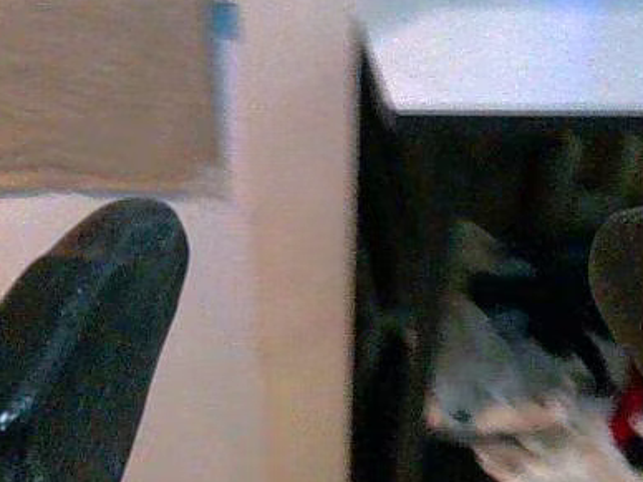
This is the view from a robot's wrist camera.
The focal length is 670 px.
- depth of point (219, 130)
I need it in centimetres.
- approximately 56.1 centimetres
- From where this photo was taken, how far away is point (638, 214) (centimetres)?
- approximately 9.5 centimetres
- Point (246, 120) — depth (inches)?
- approximately 21.9 inches
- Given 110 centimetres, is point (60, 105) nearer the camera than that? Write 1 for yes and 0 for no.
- 1
